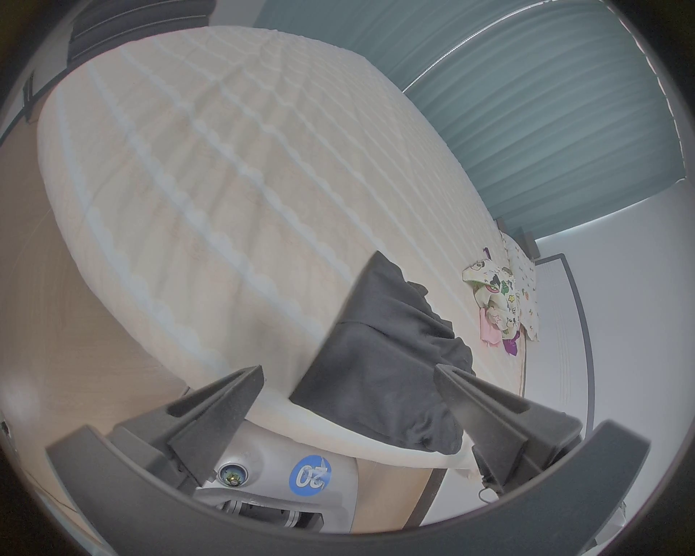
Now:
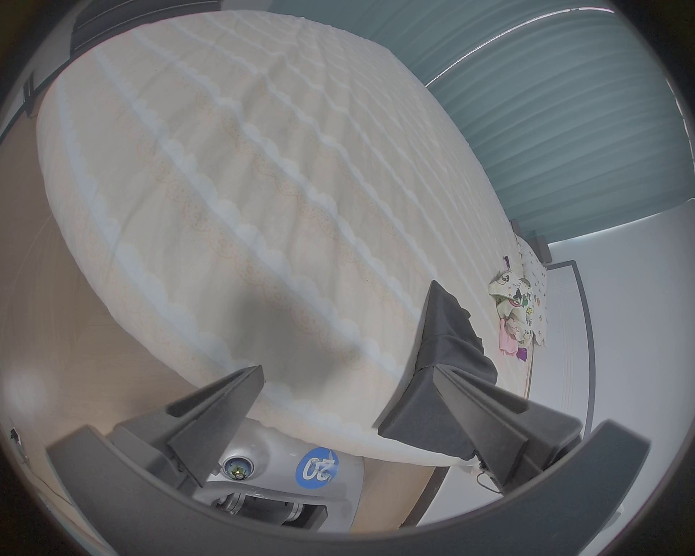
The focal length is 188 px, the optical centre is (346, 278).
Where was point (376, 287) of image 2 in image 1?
[301, 251]
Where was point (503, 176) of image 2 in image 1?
[484, 174]
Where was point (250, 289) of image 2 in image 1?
[174, 242]
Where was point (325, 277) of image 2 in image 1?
[244, 236]
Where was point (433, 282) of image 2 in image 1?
[377, 253]
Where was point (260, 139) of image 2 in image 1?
[204, 131]
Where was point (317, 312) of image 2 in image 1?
[232, 266]
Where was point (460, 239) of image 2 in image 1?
[421, 222]
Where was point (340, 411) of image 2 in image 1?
hidden
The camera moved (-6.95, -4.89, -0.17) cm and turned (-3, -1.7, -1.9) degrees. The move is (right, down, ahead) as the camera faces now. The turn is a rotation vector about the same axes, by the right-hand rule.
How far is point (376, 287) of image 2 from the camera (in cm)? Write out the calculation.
Same point in image 1: (301, 251)
Lens distortion: small
Without the rotation = (301, 251) rotated by (3, 1.7, 1.9) degrees = (308, 240)
Shift in x = 308 - 376 = -68 px
Pixels from centre = 308 - 346 = -38 px
Depth = (focal length × move right - pixels from centre × move ahead) / shift = (188 × (-6.95) - (-38) × (-0.17)) / (-68) = (-1306.6 - 6.46) / (-68) = -1313.06 / (-68) = 19.3 cm
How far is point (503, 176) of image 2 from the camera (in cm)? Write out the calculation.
Same point in image 1: (484, 174)
Lens distortion: too large to triangulate
Depth ≈ 109.8 cm
